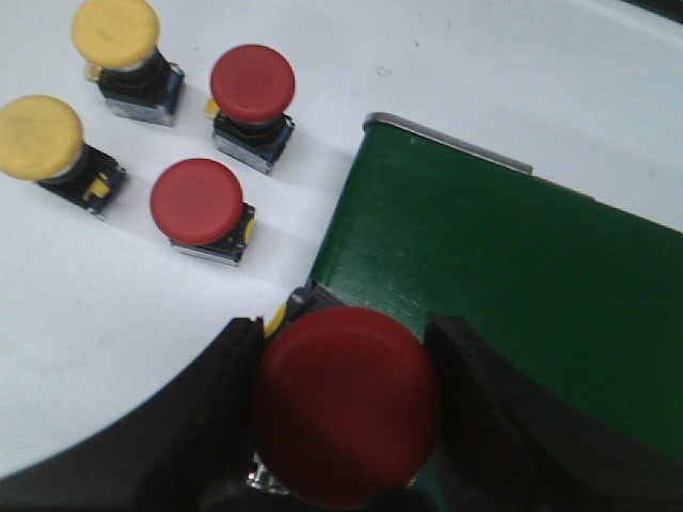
(1) Estimate how far the spot at pixel <215, 489> lies from the spot at pixel <332, 233> in the physical scene. Measure in meters. Tell me briefly.
Solution: roughly 0.155 meters
(2) Checking: how far is the spot at pixel <92, 363> from my camera right now? Measure in meters. Answer in a sentence.
Solution: It's 0.271 meters away.
(3) Find the depth of the spot at pixel <215, 489>. Measure in meters. Answer in a sentence.
Solution: The camera is 0.084 meters from the spot at pixel <215, 489>.
(4) How far off is the spot at pixel <108, 315> from the spot at pixel <5, 79>? Measure in meters. Tell me briefly.
Solution: About 0.150 meters.
